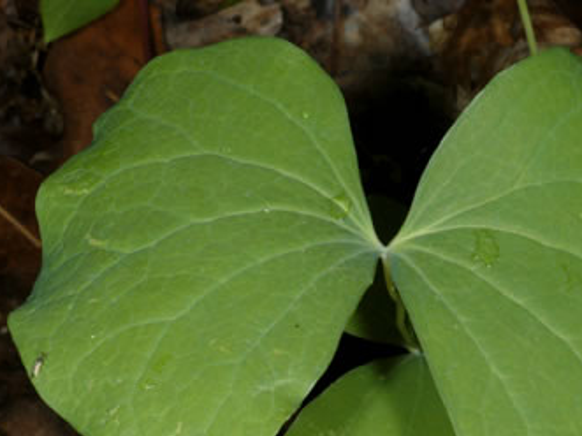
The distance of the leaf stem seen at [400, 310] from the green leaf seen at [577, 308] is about 5.6 centimeters.
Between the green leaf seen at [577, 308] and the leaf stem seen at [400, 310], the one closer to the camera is the green leaf.
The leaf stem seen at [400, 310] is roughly 0.2 centimeters across.
